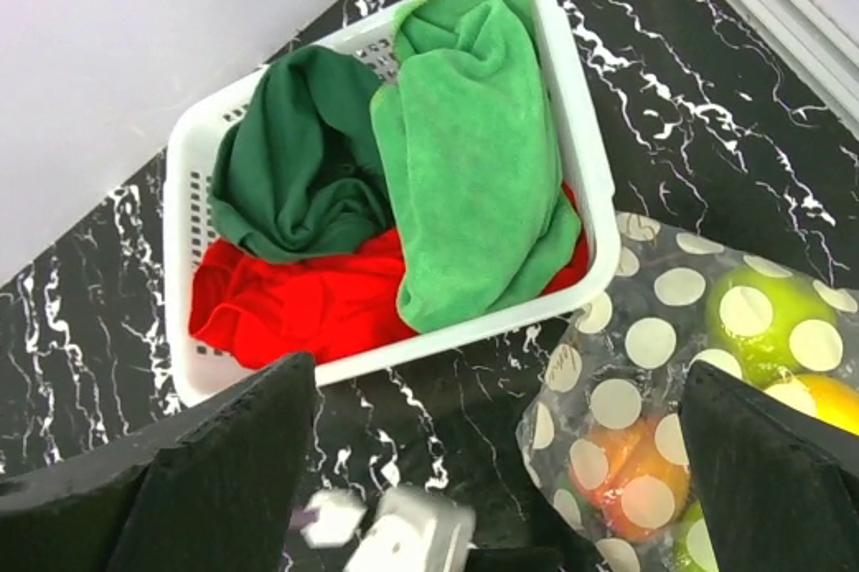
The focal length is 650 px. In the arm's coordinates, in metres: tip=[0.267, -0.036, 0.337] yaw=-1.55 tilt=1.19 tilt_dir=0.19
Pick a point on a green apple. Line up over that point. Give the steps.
Green apple: pixel (767, 318)
Going straight down, the gripper lands at: (663, 437)
Gap right in the picture ≈ 0.063 m
Gap up in the picture ≈ 0.064 m
Picture right, in the arm's axes = (cos(yaw), sin(yaw)) = (cos(-1.55), sin(-1.55)) = (0.021, -1.000)
Picture up, in the arm's axes = (-sin(yaw), cos(yaw)) = (1.000, 0.021)
Move = gap right × picture right + gap up × picture up = 0.063 × (0.021, -1.000) + 0.064 × (1.000, 0.021) = (0.065, -0.062) m
Goal = tip + move = (0.267, -0.036) + (0.065, -0.062) = (0.332, -0.098) m
Length of the move = √(0.065² + (-0.062)²) = 0.090 m
Already lined up (within 0.02 m)? 0.090 ≥ 0.02, so no
